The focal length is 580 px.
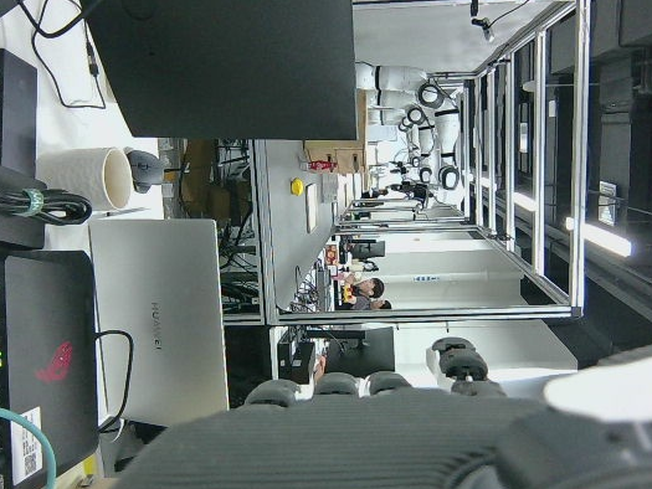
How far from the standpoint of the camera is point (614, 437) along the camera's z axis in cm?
7.6

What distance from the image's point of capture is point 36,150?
73.5 centimetres

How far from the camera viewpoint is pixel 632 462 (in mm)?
70

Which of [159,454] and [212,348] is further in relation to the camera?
[212,348]

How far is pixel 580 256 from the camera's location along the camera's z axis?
5.927 ft

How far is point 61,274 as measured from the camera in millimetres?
731

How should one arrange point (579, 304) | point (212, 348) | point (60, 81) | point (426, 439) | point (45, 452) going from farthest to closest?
point (579, 304), point (212, 348), point (60, 81), point (45, 452), point (426, 439)

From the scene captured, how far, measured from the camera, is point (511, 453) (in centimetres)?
7.7

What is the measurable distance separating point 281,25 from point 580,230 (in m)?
1.408

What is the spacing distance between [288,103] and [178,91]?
0.500 feet

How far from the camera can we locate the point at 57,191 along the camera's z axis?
2.218 feet

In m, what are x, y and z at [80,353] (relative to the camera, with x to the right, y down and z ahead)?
(-0.318, 0.141, 0.759)

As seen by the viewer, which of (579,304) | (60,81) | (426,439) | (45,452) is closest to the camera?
(426,439)

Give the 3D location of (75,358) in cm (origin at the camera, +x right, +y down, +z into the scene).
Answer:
(-32.1, 14.6, 75.0)

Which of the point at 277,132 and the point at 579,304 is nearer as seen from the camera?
the point at 277,132

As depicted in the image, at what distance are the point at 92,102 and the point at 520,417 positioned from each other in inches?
33.34

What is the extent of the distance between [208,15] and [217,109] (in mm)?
151

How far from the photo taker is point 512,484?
74 mm

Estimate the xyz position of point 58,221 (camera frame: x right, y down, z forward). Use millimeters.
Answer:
(-310, -27, 683)

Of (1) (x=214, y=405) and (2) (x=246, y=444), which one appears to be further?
(1) (x=214, y=405)

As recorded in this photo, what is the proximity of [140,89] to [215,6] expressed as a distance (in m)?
0.185

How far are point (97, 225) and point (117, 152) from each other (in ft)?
0.496

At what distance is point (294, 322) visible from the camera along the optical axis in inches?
69.96
